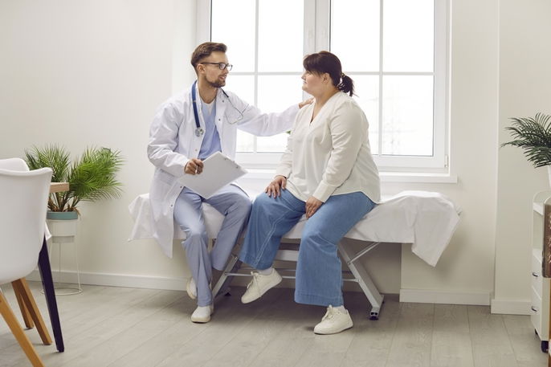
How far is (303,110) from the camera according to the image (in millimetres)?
3600

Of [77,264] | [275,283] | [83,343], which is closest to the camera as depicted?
[83,343]

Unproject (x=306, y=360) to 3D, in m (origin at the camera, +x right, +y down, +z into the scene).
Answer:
(0.12, 0.68, 2.70)

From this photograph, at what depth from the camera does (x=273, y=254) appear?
11.3ft

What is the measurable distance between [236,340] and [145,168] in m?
1.46

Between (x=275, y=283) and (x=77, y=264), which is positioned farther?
(x=77, y=264)

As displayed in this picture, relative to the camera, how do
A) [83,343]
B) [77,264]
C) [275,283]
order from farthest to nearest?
[77,264]
[275,283]
[83,343]

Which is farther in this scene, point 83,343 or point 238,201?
point 238,201

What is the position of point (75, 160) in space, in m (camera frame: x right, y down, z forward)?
(-1.19, -0.14, 4.21)

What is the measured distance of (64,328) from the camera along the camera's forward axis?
3.14m

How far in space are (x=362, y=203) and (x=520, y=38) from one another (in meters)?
1.13

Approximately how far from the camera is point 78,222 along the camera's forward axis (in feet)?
13.7

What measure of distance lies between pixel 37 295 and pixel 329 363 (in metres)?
1.91

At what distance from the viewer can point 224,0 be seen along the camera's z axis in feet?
14.1

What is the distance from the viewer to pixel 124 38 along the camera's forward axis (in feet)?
13.5

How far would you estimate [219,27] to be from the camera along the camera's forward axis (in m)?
4.33

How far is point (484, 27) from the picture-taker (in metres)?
3.65

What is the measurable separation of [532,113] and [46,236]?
2.34 metres

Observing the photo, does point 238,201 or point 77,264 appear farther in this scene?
point 77,264

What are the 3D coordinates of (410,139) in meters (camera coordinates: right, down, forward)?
(0.78, -0.26, 4.07)

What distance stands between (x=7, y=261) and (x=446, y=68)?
2.64 metres

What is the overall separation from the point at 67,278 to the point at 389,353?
2236mm

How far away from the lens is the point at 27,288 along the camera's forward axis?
2.95 meters
